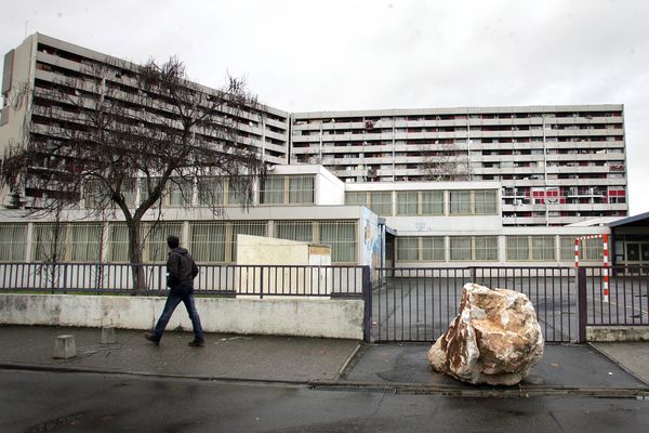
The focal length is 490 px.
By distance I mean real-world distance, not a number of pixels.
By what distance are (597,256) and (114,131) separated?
1308 inches

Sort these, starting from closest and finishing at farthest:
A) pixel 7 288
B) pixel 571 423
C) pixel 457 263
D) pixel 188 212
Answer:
pixel 571 423, pixel 7 288, pixel 188 212, pixel 457 263

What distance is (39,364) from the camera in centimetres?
772

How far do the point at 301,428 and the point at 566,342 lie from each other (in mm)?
5934

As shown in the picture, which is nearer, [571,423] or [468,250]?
[571,423]

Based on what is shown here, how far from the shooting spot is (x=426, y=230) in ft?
116

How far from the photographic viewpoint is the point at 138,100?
1770 centimetres

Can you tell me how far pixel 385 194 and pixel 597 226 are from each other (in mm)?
15317

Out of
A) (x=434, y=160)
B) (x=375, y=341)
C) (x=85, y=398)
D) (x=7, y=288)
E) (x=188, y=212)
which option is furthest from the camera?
(x=434, y=160)

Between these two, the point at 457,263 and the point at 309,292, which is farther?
the point at 457,263

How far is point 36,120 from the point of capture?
59.1 ft

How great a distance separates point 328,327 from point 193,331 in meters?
2.88

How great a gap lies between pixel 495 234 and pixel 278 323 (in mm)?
28144

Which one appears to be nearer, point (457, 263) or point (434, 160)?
point (457, 263)

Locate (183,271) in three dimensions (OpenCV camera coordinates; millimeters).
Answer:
(-2513, 972, 8727)

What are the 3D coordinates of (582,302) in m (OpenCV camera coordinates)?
(4.60, 1.53, 8.74)

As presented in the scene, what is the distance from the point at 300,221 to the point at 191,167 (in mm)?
7889

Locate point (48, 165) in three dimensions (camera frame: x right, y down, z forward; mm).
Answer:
(-9092, -1690, 16125)

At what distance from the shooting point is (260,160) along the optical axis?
19.3 metres

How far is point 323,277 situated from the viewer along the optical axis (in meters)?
10.3

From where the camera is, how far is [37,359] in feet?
26.2

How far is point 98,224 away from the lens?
25.9 meters

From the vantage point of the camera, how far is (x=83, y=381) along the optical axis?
6852mm
